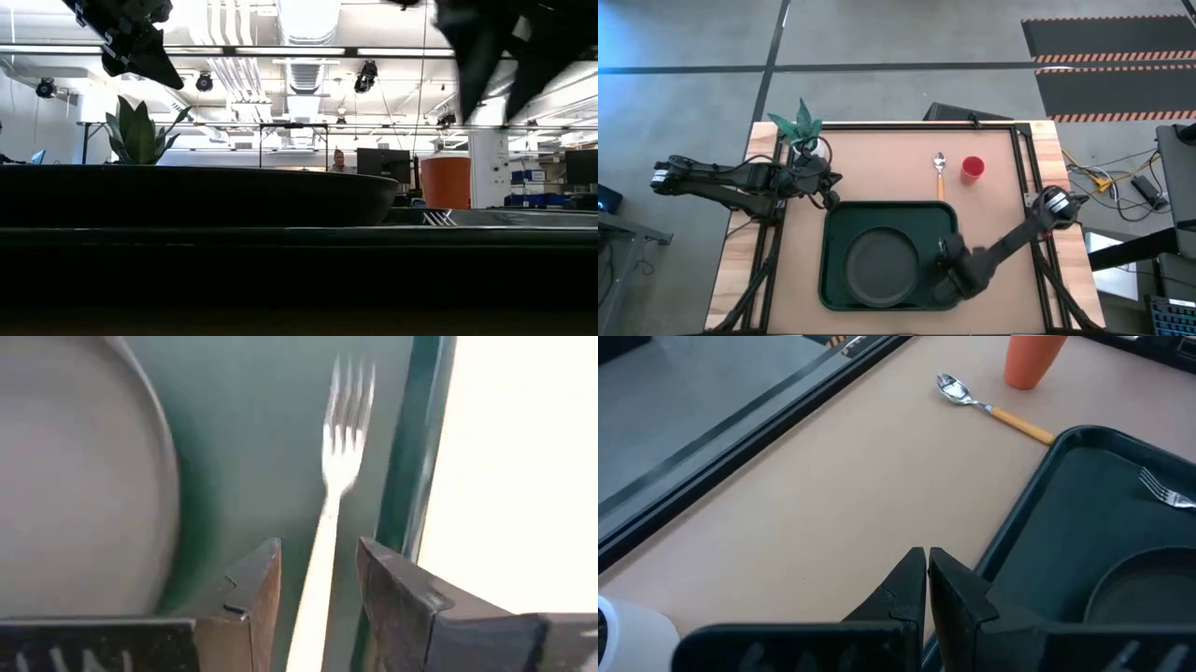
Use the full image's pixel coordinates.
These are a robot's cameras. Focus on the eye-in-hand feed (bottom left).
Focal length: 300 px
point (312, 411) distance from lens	172 mm
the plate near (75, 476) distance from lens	191 mm
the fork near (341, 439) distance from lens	166 mm
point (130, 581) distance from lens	175 mm
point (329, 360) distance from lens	175 mm
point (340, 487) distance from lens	163 mm
